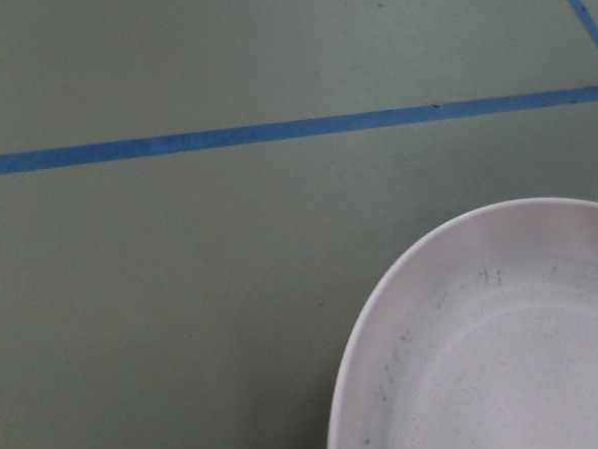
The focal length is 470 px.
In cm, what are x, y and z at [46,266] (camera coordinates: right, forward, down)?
(-10.1, 18.9, 1.7)

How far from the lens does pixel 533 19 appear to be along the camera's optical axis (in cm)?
30.4

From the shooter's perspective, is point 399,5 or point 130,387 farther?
point 399,5

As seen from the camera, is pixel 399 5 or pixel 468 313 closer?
pixel 468 313

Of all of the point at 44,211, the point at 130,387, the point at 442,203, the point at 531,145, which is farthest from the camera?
the point at 531,145

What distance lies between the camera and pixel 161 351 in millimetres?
182

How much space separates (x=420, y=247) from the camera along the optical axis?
0.615 ft

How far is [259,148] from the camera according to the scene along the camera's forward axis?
22.9cm

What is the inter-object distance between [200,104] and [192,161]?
33 millimetres

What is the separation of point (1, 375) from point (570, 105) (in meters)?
0.312

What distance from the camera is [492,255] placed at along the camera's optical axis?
0.661ft

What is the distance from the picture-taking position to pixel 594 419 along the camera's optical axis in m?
0.195

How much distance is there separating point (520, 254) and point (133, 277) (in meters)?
0.164

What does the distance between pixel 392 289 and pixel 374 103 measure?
11.4 cm

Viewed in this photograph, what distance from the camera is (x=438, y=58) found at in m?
0.275

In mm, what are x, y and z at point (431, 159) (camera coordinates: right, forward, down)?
(68, 242, -33)

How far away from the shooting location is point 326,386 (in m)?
0.187

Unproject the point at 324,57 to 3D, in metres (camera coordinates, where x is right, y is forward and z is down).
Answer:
(0.014, 0.261, -0.092)

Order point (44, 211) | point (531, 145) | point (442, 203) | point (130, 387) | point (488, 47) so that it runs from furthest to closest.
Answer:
point (488, 47) > point (531, 145) > point (442, 203) > point (44, 211) > point (130, 387)

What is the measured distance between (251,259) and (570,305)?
0.143 meters

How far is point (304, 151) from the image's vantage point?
9.14 inches

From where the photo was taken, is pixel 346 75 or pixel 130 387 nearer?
pixel 130 387

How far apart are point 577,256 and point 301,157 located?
13.2 centimetres
